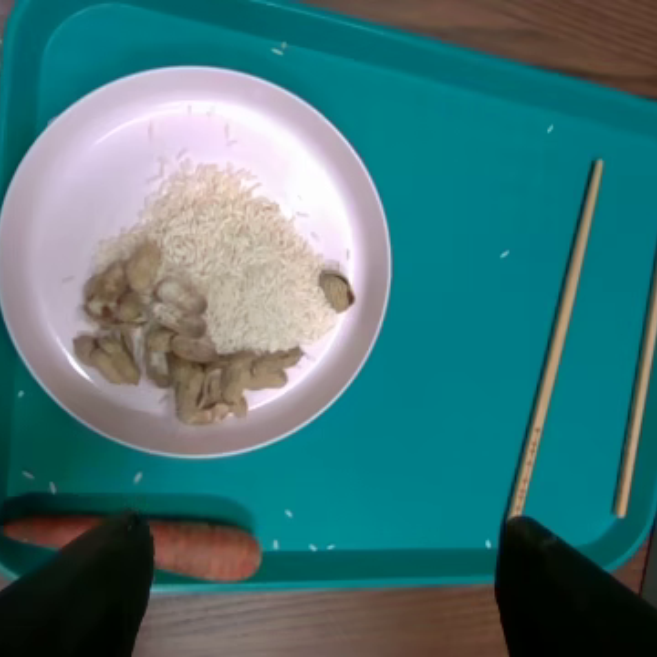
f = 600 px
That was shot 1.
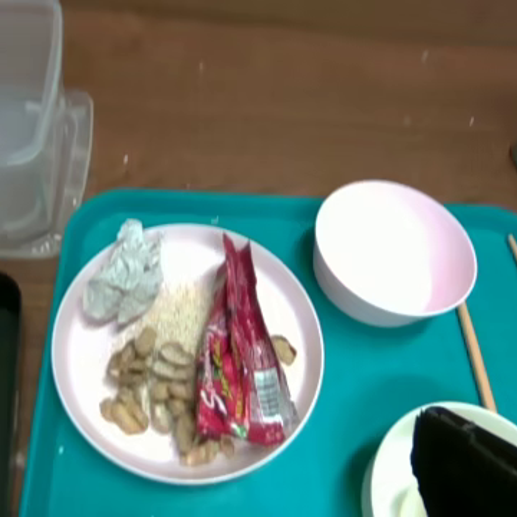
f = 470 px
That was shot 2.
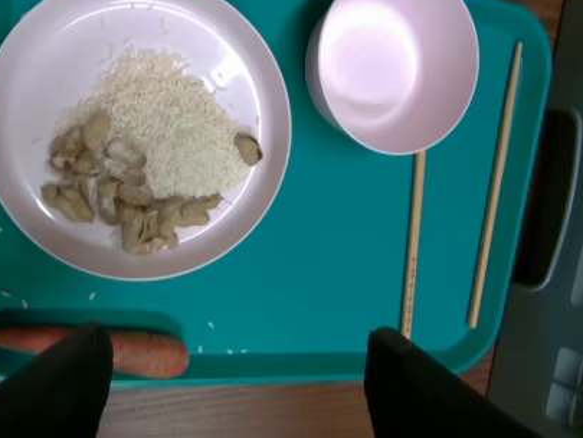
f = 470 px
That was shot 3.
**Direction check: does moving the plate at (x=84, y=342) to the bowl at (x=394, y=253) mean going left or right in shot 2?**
Right

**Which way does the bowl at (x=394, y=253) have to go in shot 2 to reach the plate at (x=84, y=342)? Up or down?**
Down

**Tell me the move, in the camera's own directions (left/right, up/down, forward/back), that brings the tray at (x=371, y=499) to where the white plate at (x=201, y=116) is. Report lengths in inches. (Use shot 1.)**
Left 3.4 inches, then up 8.0 inches, then back 2.5 inches

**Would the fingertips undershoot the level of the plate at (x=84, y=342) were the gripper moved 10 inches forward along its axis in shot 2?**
No

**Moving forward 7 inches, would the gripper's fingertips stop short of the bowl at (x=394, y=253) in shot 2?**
Yes

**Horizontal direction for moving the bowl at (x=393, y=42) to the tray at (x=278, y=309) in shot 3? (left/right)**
Left

